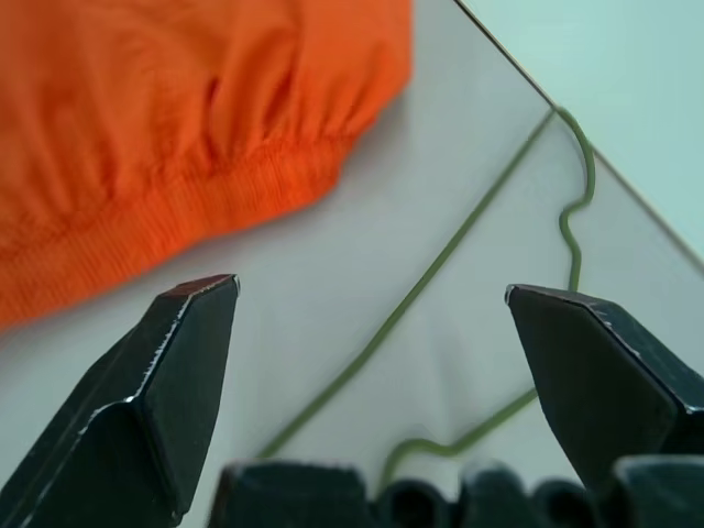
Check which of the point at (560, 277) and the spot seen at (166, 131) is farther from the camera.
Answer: point at (560, 277)
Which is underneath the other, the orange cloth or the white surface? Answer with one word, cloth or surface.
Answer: surface
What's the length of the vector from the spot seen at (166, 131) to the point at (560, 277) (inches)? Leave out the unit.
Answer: 8.0
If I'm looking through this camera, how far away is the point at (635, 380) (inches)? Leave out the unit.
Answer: 2.5
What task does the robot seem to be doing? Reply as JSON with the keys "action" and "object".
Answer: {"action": "reaching for or handling", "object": "green cord"}
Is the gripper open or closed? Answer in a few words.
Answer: It is open
